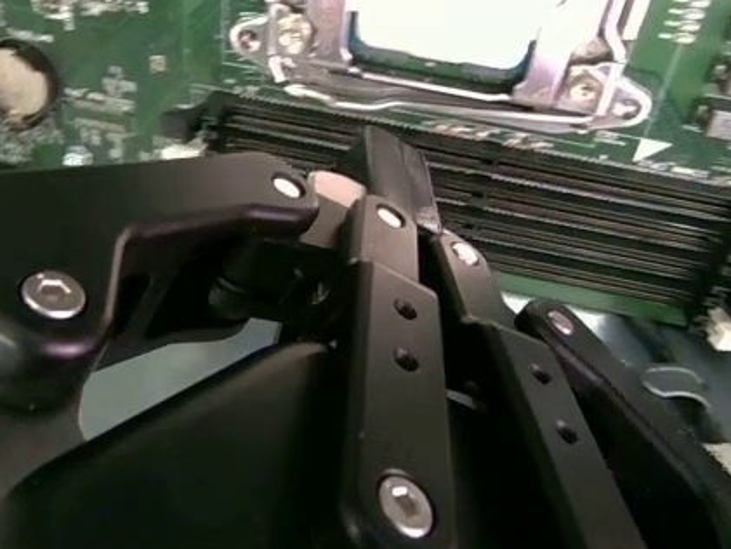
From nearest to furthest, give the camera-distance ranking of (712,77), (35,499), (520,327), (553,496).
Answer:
(35,499) < (553,496) < (520,327) < (712,77)

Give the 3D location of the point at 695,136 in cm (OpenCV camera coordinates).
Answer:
(8.0, -3.4, 16.8)

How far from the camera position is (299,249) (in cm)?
11.1

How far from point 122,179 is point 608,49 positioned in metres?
0.114

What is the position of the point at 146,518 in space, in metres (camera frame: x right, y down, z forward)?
(-0.019, 0.022, 0.062)

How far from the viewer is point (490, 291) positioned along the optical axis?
124 millimetres

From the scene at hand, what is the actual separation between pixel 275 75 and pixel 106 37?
0.157 ft

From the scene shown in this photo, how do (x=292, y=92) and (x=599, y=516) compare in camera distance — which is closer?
(x=599, y=516)

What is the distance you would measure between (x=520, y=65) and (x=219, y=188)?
0.086 m

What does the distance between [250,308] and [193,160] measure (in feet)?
0.085

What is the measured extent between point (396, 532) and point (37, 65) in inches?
6.64

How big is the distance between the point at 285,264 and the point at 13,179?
44 millimetres

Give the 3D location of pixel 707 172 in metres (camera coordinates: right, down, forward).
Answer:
(0.085, -0.025, 0.173)

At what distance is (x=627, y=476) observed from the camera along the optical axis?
0.354ft

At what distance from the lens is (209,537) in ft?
0.207

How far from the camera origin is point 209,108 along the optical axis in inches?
6.91

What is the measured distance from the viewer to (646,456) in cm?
10.7

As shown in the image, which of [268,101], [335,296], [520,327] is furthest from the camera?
[268,101]

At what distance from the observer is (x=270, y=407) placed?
8.0cm

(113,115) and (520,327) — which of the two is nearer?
(520,327)

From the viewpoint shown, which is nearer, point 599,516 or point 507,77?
point 599,516

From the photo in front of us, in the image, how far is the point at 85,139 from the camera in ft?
0.647

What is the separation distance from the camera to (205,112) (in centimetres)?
17.5
